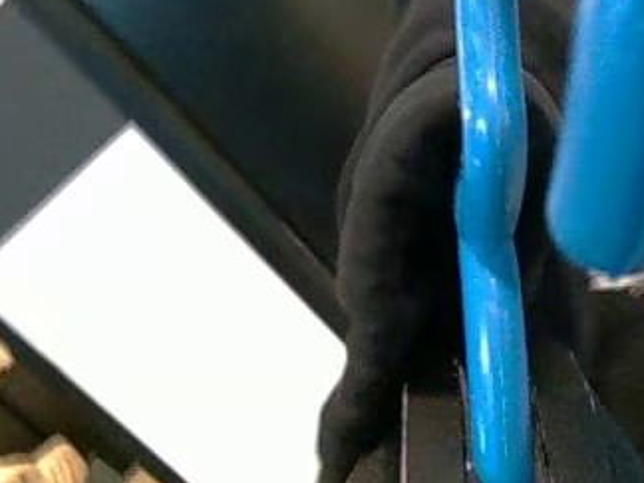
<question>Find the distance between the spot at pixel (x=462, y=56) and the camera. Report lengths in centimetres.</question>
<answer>7.7 centimetres</answer>
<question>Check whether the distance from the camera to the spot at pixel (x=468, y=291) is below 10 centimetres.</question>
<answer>yes</answer>
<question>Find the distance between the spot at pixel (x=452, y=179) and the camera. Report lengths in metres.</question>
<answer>0.080 metres</answer>
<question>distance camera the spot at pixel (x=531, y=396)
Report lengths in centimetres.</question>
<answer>7.5 centimetres</answer>
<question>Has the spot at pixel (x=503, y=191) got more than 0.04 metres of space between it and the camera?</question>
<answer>yes</answer>
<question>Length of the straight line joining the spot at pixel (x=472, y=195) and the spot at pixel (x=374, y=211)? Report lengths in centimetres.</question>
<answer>1.6 centimetres</answer>
